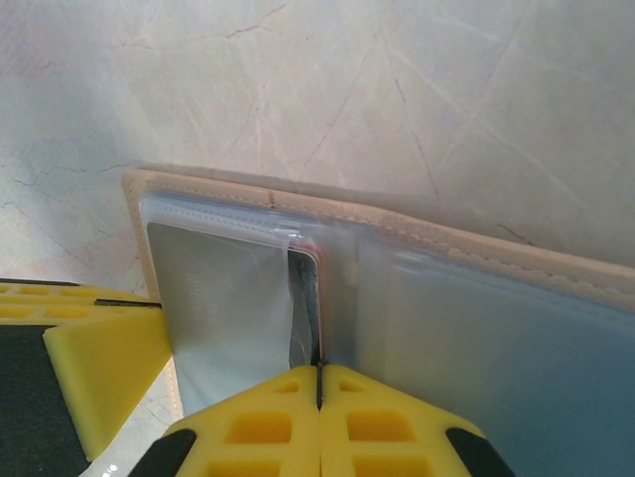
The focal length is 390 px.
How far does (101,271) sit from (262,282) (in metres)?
0.095

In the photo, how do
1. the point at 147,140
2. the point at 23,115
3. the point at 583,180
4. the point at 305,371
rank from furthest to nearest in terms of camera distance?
1. the point at 23,115
2. the point at 147,140
3. the point at 305,371
4. the point at 583,180

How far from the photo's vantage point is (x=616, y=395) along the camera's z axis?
0.219 ft

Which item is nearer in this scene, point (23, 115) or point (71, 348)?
point (71, 348)

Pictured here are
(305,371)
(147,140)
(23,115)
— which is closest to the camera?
(305,371)

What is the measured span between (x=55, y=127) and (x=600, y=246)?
16.2 centimetres

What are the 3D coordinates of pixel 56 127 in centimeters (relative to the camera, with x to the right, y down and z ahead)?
(-9.1, -4.0, 13.7)

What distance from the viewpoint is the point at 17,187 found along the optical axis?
17.2cm

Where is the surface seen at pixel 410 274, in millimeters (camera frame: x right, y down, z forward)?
(19, 7, 78)

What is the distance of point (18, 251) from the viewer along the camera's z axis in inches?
7.80

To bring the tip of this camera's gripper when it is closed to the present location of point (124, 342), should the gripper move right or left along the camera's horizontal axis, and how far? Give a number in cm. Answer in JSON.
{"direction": "left", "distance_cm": 5.3}

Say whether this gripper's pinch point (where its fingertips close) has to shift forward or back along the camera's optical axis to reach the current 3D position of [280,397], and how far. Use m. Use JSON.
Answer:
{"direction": "back", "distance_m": 0.019}

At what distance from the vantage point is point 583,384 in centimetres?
6.9

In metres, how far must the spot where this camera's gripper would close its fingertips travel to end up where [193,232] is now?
0.051

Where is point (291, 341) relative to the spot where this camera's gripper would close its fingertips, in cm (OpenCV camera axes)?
(-0.7, -1.0, 0.5)

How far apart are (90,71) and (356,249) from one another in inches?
3.85

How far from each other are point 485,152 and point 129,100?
96mm

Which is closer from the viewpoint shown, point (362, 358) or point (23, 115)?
point (362, 358)

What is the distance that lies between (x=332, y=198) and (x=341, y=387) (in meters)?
0.040

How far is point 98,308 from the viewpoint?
11.2 cm

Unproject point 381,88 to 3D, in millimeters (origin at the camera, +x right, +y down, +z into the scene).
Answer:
(13, -28, 71)

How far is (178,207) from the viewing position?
0.345ft

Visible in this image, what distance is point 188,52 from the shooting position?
0.093 metres

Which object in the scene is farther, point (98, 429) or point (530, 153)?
point (98, 429)

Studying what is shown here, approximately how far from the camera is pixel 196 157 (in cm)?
10.4

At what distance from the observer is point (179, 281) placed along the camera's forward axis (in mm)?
113
